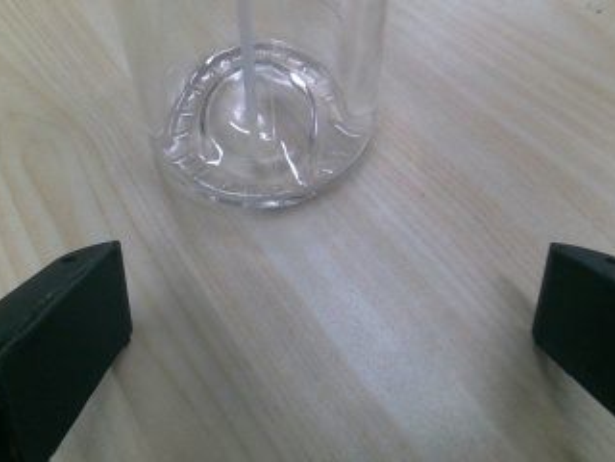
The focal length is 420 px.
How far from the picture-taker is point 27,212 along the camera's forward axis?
10.8 cm

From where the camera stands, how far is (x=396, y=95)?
0.130 metres

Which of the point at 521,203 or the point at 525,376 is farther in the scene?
the point at 521,203

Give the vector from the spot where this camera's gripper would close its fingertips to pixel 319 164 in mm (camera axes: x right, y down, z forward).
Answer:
(-1, -27, 4)

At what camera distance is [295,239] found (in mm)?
106

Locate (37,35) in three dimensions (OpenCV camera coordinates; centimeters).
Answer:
(-9.3, -6.7, 13.9)

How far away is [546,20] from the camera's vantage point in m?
0.149

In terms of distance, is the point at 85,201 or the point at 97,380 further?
the point at 85,201

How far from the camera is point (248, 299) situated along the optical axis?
0.325 feet

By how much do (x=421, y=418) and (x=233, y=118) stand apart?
0.093m

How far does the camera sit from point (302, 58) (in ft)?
0.448

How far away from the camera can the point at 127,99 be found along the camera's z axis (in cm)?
12.7

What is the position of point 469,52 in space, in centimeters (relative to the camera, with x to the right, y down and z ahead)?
(5.4, -5.9, 14.0)

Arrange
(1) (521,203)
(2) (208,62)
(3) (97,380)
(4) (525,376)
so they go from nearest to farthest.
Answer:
(3) (97,380) < (4) (525,376) < (1) (521,203) < (2) (208,62)

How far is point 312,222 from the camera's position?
10.9 centimetres

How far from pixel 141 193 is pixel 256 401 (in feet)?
0.204

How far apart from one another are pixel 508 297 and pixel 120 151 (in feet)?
0.362

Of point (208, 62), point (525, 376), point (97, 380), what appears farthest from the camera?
point (208, 62)

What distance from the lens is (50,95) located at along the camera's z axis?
4.99 inches

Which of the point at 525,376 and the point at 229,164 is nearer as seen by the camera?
the point at 525,376

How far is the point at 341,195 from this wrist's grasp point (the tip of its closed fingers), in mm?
19

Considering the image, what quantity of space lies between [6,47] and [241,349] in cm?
13.1

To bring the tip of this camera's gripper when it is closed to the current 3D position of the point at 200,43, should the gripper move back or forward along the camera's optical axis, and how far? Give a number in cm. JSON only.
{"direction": "forward", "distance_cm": 2.6}

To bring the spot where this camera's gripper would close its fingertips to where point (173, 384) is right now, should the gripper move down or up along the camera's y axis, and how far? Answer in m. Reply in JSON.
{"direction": "down", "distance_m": 0.025}

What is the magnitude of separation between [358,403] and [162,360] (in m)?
0.044

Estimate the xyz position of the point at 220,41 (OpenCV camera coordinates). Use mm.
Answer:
(-30, -64, 139)

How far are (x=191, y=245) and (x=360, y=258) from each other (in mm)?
43
